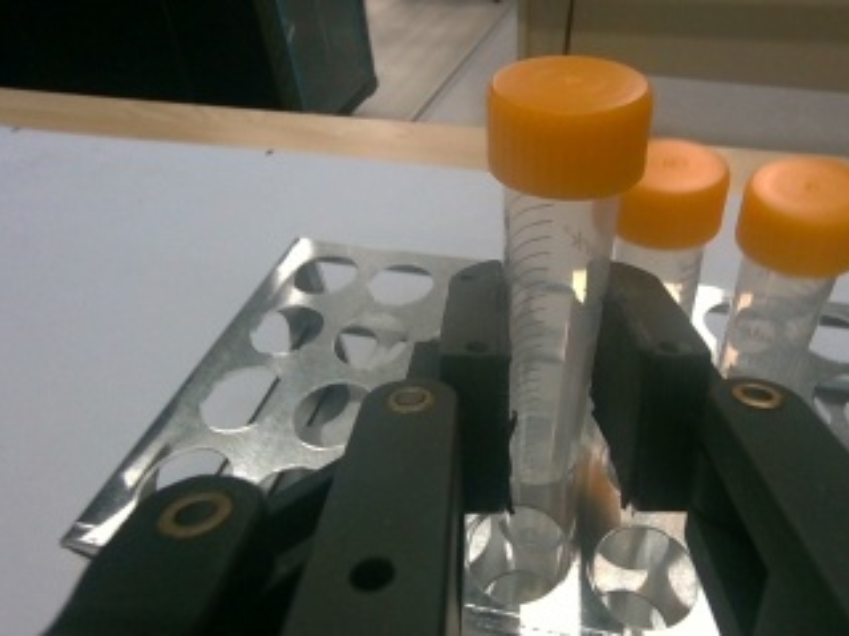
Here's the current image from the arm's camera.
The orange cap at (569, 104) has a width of 0.02 metres.
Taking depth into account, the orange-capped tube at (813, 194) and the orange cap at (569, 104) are 0.05 metres apart.
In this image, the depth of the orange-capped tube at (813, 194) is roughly 0.09 metres.
